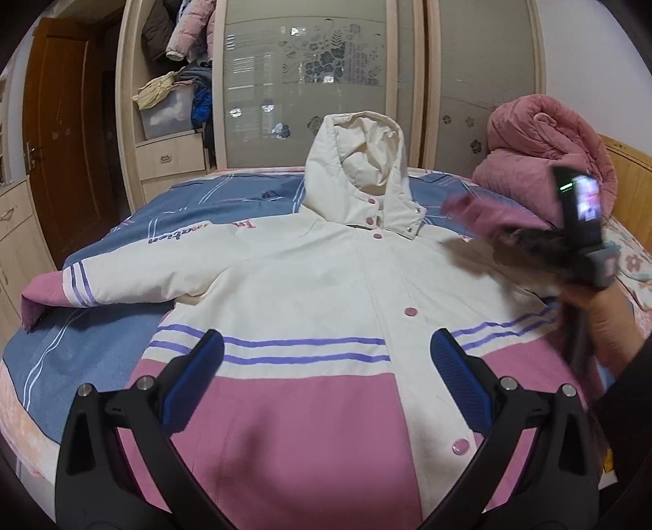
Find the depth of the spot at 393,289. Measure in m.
0.312 meters.

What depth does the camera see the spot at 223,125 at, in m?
0.940 meters.

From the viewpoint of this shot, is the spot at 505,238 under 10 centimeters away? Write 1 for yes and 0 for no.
0

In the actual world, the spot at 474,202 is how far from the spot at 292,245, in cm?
27.3 centimeters.

